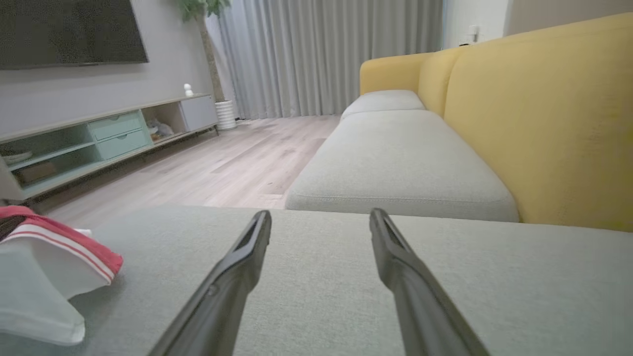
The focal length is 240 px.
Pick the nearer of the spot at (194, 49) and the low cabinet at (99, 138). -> It's the low cabinet at (99, 138).
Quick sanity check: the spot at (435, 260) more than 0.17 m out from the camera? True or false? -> True.
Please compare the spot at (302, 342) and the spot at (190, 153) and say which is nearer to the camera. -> Going with the spot at (302, 342).
